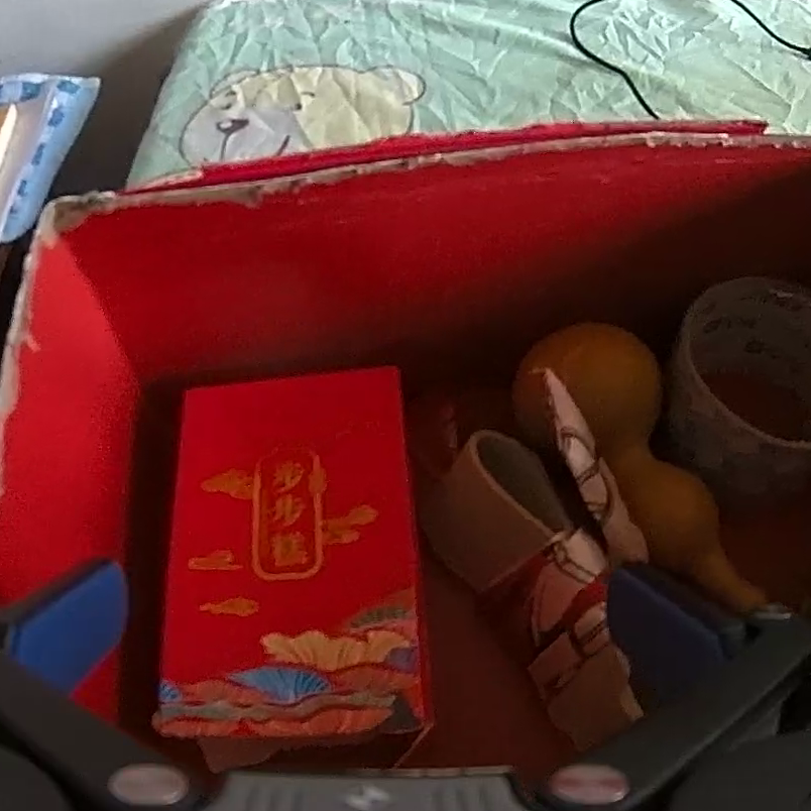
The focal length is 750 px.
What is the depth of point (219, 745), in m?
0.208
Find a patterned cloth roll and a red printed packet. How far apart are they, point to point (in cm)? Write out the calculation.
Patterned cloth roll: at (561, 600), depth ≈ 22.0 cm
Red printed packet: at (293, 551), depth ≈ 23.3 cm
Difference across the image ≈ 8.4 cm
Depth difference = 23.3 - 22.0 = 1.3 cm
Distance = √(difference across the image² + depth difference²) = √(8.4² + 1.3²) = 8.5 cm
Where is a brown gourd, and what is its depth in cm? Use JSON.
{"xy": [610, 408], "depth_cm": 25.1}
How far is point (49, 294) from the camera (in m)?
0.205
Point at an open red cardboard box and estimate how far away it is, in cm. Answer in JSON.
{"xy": [68, 357], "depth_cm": 21.4}
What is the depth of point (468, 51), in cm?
48.3
